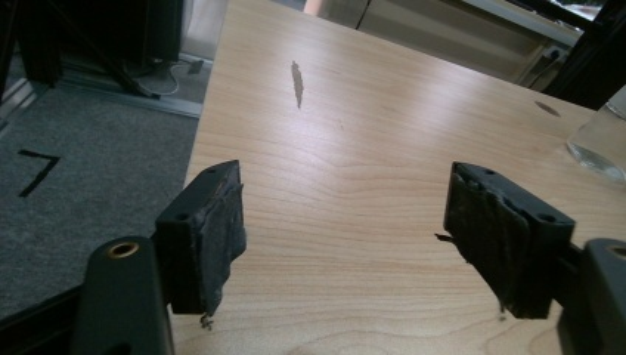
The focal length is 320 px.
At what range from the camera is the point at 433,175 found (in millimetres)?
254

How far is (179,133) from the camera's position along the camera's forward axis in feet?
4.32

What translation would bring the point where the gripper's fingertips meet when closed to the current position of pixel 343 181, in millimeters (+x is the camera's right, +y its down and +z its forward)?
(10, -4, 97)

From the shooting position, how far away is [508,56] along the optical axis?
4.921 ft

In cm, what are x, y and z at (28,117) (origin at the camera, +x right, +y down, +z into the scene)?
(-98.6, -20.6, 110.6)

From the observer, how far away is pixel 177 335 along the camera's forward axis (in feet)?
0.37

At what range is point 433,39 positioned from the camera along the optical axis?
145.0 centimetres

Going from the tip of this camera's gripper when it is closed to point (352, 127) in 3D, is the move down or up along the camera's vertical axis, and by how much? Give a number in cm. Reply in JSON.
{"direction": "up", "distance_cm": 4.7}

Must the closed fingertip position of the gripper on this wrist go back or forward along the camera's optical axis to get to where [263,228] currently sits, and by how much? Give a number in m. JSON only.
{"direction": "forward", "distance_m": 0.047}

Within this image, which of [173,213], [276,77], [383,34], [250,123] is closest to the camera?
[173,213]

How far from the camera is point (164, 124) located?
1.32m

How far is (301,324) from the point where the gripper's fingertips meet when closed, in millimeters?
58

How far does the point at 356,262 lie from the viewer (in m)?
0.16

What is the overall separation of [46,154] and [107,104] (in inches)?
13.85

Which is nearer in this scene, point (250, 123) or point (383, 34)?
point (250, 123)

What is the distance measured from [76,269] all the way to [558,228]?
1010 mm

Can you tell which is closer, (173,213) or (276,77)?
(173,213)

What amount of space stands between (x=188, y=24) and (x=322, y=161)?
1.65m

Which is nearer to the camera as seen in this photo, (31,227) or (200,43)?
(31,227)

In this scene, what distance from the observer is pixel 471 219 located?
9.1 centimetres

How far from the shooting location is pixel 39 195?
2.999 feet

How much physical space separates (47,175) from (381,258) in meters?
1.17

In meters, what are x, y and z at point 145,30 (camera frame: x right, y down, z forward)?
(-0.651, -0.573, 1.243)

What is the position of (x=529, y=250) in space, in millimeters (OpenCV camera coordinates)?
(49, 16, 71)

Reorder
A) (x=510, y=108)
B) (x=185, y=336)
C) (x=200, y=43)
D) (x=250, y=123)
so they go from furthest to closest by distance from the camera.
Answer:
(x=200, y=43) > (x=510, y=108) > (x=250, y=123) > (x=185, y=336)

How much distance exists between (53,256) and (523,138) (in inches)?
41.07

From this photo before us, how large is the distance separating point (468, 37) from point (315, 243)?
5.259ft
